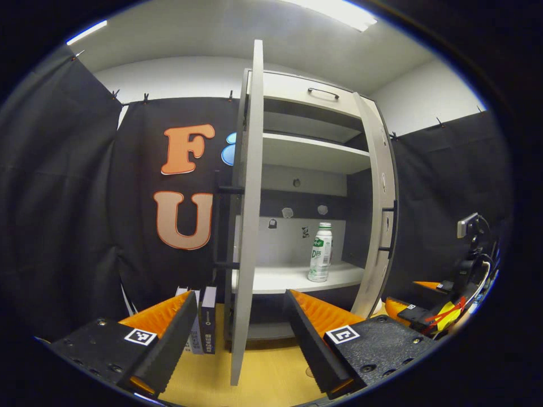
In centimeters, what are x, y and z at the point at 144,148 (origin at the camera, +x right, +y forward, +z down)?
(-63.2, 71.5, -33.1)

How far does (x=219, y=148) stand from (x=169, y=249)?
60.2 cm

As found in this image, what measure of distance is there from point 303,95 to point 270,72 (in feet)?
0.50

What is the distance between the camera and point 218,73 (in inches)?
33.98

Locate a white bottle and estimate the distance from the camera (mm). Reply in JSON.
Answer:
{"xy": [320, 251], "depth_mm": 489}

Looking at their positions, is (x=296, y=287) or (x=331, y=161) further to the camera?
(x=331, y=161)

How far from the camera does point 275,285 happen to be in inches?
17.84

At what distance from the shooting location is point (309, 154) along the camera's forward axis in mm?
576

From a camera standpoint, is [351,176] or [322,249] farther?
[351,176]

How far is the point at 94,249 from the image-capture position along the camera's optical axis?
0.48m

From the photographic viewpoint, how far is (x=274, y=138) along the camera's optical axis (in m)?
0.46

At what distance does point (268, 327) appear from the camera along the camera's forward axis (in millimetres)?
445

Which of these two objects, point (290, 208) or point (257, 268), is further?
point (290, 208)

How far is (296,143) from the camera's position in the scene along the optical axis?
1.622ft

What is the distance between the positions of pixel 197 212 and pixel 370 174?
0.75 meters

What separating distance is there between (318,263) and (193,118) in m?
0.94

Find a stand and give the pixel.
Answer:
[468, 226]

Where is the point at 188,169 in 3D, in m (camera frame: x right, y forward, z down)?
(-0.382, 0.761, -0.184)

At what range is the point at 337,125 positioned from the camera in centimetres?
61.4
